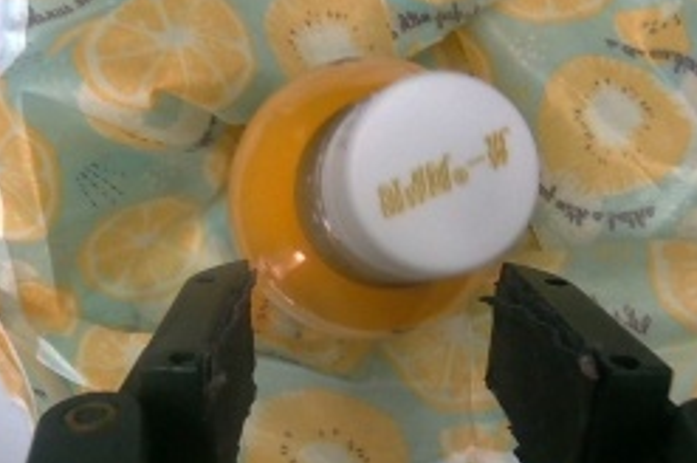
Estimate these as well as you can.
Can the hand, opened 10 cm, get around the bottle @ column 385, row 165? Answer: Yep
camera to the white cap @ column 427, row 159 distance pls
(Unit: cm) Answer: Approximately 8.8 cm.
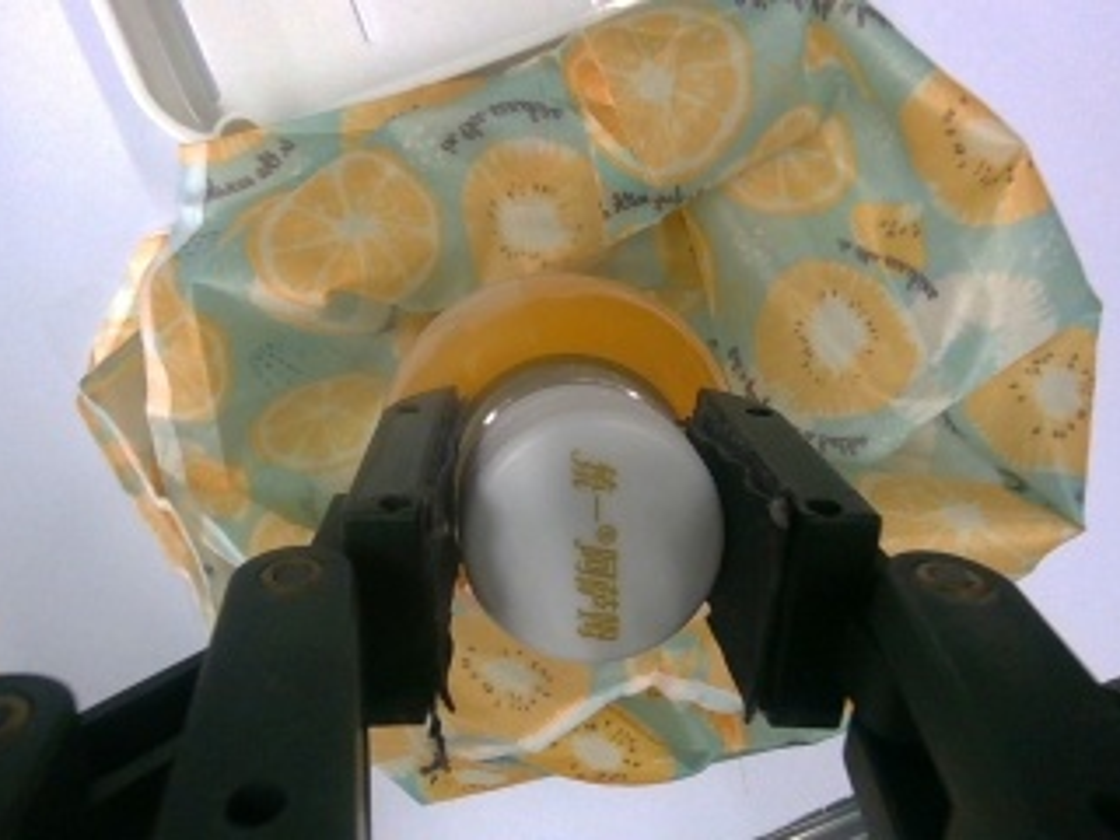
Can the hand, opened 7.8 cm, get around the white cap @ column 589, row 512? Answer: Yep
camera to the white plastic tray @ column 257, row 61 distance pls
(Unit: cm) Answer: Approximately 25.1 cm.
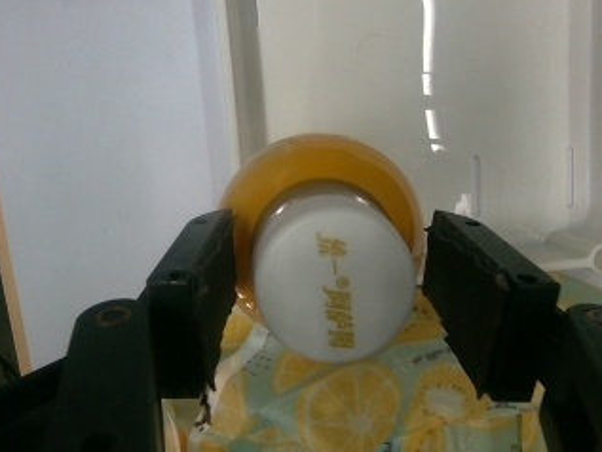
camera to the white plastic tray @ column 532, row 154 distance pls
(Unit: cm) Answer: Approximately 23.4 cm.
